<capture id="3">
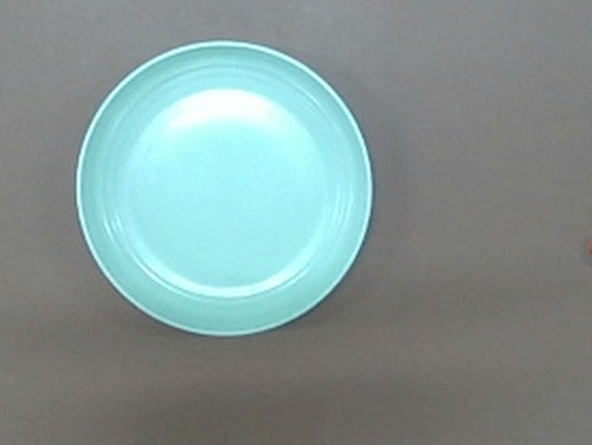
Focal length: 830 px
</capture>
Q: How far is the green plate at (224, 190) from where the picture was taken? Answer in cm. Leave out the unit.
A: 57.3
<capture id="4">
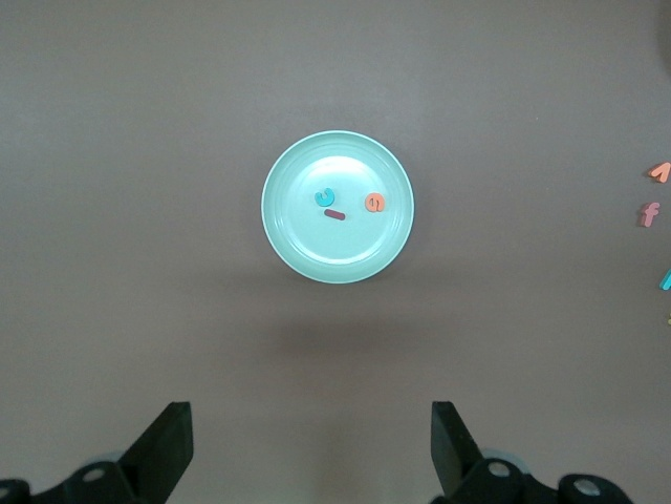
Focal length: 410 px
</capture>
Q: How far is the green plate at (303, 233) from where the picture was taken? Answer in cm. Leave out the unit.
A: 55.6
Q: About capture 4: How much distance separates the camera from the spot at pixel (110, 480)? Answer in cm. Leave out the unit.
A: 10.1
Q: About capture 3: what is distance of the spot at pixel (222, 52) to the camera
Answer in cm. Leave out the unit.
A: 54.7
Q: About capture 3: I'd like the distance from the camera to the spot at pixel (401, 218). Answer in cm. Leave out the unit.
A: 58.4
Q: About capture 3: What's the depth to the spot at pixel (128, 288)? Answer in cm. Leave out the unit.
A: 56.0
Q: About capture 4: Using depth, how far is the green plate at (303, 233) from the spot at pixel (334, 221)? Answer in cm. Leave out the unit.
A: 4.5
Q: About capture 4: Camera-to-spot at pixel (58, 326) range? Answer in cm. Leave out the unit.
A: 59.3
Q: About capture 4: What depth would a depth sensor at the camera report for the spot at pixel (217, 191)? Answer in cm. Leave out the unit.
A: 55.4
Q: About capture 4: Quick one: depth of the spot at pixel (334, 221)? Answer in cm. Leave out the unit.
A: 55.2
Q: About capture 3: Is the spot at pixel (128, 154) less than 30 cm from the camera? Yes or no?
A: No.
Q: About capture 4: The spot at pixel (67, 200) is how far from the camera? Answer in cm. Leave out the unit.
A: 55.9
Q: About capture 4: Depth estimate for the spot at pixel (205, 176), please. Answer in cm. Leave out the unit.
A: 55.0
